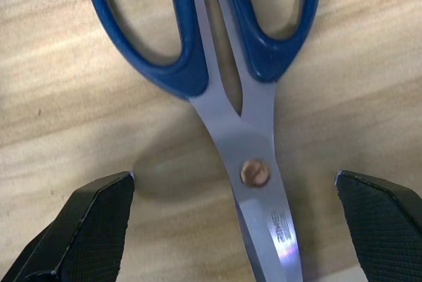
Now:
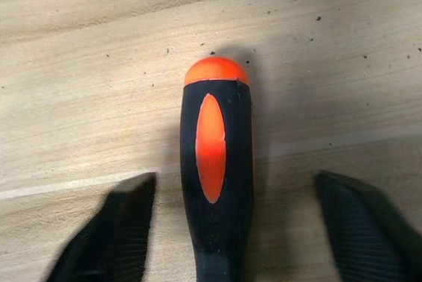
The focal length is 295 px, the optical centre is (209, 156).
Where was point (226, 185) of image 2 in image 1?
moved
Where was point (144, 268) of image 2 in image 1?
on the gripper
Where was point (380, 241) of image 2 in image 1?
on the gripper
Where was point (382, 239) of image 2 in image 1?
on the gripper
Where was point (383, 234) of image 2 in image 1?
on the gripper
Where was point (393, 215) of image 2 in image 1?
on the gripper
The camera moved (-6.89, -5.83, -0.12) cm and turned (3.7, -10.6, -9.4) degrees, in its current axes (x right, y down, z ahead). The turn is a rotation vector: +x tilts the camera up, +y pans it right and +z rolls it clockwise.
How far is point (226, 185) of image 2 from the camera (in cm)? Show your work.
Same point in image 1: it moved, so can't triangulate
Estimated depth ≈ 9.4 cm
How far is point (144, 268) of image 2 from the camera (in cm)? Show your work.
Same point in image 1: it moves with the camera, so can't triangulate
Estimated depth ≈ 9.2 cm
